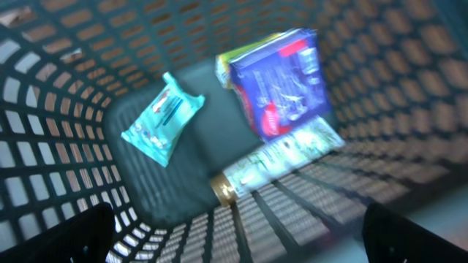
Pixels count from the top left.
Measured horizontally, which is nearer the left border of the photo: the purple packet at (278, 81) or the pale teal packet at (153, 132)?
The pale teal packet
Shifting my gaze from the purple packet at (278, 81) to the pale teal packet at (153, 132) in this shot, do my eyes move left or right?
Left
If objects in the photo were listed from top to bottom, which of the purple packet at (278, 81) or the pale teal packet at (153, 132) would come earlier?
The purple packet
